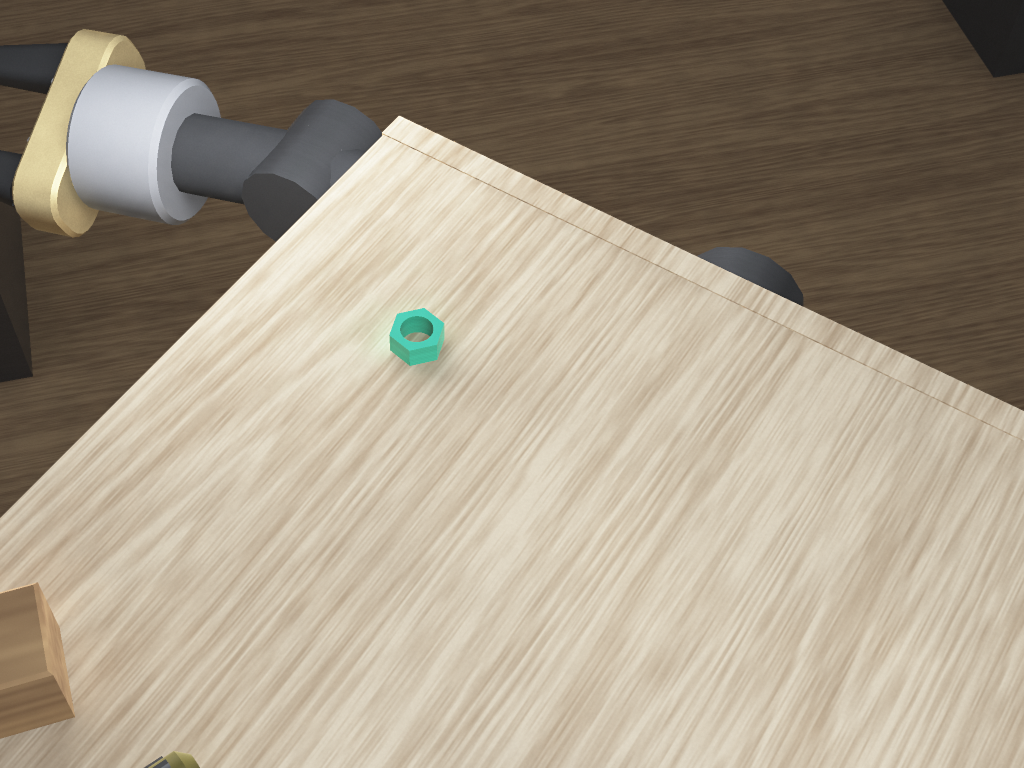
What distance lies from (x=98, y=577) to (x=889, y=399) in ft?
0.665

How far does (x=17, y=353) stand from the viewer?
2205 mm

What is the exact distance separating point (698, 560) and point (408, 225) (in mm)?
130

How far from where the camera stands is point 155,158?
702 mm

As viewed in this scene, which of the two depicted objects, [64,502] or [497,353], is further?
[497,353]

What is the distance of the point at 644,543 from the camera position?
350 millimetres

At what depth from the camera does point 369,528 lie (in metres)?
0.350

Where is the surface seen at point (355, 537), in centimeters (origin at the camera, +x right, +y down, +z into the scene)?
(-3.8, 3.7, 34.8)

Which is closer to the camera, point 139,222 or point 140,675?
point 140,675

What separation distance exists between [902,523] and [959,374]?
2053 mm

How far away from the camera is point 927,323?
2.374m

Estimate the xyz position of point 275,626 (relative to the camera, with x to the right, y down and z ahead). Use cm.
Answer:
(-5.4, 5.6, 33.4)

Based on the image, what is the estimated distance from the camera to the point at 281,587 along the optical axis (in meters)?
0.340

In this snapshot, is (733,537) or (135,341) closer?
(733,537)

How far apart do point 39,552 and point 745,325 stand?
0.189 metres

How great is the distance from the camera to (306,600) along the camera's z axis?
1.109 ft

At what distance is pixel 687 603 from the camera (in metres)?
0.340

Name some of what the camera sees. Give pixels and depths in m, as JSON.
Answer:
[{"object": "nut", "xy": [413, 325], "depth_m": 0.384}]
